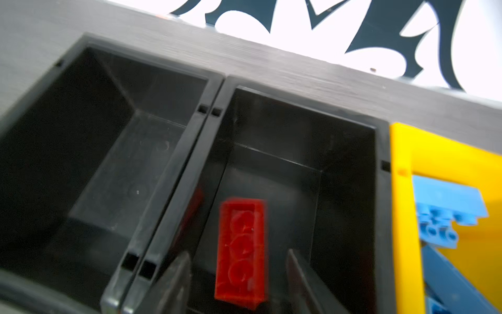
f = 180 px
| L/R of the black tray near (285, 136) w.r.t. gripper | right |
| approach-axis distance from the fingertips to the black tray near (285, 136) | 8.7 cm |
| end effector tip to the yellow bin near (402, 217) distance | 9.2 cm |
